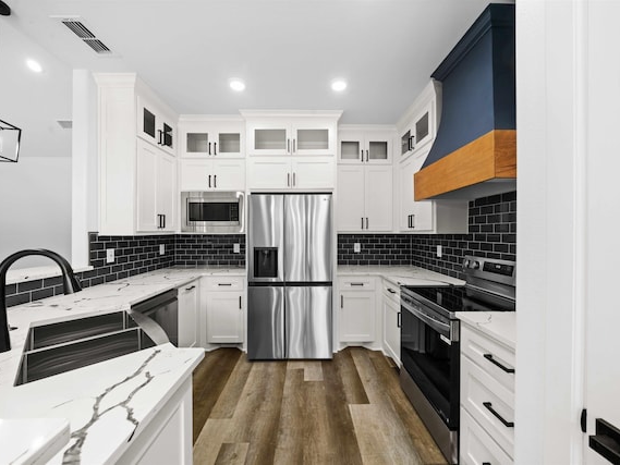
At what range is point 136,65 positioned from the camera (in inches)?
90.4

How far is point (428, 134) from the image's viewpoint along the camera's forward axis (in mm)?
2600

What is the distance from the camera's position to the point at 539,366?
0.74m

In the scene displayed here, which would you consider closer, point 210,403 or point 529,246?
point 529,246

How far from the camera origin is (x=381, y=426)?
2.00m

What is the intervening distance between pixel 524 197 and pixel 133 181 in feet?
8.97

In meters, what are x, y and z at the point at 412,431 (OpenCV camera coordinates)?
(0.67, 1.31, 1.94)

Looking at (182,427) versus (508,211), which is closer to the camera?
(182,427)

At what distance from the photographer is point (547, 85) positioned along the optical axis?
0.71 meters

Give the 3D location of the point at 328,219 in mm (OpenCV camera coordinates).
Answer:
(192, -136, 3058)

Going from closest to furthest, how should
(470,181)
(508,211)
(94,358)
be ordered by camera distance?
(94,358)
(470,181)
(508,211)

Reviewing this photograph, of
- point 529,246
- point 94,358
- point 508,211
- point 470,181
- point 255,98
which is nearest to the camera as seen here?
point 529,246

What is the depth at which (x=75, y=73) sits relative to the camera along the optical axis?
95.2 inches

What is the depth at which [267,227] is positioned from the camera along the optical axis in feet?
10.0

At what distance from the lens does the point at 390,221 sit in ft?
11.4

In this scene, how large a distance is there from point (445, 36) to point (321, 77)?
3.07 feet

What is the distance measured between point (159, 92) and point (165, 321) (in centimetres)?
207

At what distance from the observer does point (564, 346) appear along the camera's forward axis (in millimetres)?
641

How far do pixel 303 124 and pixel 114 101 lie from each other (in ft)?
5.75

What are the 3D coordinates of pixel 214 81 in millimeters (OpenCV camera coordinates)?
(-816, -1289, 2505)

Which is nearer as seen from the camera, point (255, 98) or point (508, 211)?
point (508, 211)

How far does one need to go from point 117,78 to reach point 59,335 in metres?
2.07

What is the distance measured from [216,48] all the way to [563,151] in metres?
2.15
